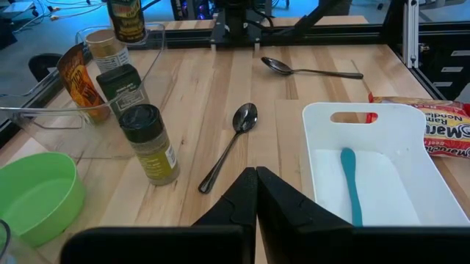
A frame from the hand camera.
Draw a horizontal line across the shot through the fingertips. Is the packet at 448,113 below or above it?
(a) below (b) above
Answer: (b) above
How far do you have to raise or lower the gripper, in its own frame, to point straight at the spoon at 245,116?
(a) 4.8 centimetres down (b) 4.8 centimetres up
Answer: (a) 4.8 centimetres down
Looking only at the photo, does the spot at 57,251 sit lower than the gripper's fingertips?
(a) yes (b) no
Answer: (a) yes
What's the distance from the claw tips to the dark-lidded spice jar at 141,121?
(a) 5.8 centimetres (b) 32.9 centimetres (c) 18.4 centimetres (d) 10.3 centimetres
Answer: (c) 18.4 centimetres
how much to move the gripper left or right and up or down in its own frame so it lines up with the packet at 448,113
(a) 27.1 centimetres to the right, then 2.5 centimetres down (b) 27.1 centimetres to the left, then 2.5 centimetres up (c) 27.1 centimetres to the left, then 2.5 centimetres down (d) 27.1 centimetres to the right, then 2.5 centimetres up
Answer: (a) 27.1 centimetres to the right, then 2.5 centimetres down
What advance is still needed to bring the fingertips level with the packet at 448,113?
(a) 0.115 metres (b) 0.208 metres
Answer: (b) 0.208 metres
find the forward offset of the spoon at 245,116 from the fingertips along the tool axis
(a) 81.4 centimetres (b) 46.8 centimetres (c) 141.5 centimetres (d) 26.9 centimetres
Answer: (d) 26.9 centimetres
